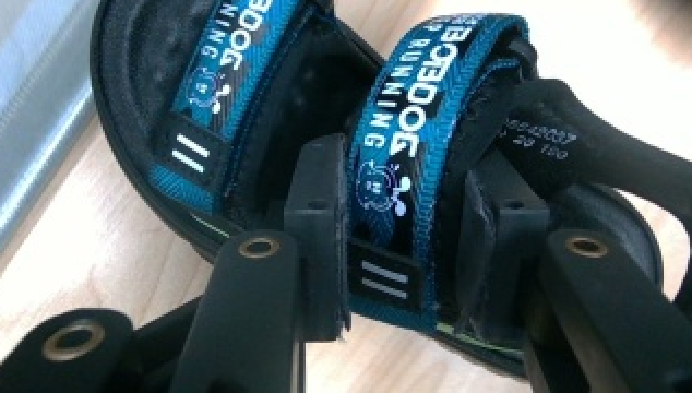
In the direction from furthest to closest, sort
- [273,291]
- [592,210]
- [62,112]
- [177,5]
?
[62,112] → [177,5] → [592,210] → [273,291]

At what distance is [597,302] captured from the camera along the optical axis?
0.063 metres

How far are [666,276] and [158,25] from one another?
0.210m

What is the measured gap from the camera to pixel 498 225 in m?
0.082

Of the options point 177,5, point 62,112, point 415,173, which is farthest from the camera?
point 62,112

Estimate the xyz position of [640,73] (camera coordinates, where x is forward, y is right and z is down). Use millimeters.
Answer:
(187, 120, -50)

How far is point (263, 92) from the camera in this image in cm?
11.6

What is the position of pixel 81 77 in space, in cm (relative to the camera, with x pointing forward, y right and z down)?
(18.1, -10.0, -4.5)

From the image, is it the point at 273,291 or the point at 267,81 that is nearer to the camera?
the point at 273,291

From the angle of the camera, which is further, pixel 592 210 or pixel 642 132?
pixel 642 132

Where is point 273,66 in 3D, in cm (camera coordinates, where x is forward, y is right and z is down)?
(11.4, -1.7, -3.1)

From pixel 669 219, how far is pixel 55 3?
25.6 cm

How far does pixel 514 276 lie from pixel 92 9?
0.179 m

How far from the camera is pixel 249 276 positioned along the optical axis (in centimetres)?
7.1

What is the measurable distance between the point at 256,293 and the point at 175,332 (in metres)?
0.016

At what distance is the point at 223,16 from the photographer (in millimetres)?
111

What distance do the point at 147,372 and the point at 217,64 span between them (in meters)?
0.070

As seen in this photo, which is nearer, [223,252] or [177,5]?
[223,252]

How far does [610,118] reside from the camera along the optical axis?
18.7 cm

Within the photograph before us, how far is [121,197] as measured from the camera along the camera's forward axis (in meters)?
0.184

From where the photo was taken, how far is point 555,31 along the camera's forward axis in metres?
0.186

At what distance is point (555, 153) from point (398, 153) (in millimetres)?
40

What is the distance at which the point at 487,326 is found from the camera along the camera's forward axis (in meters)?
0.087
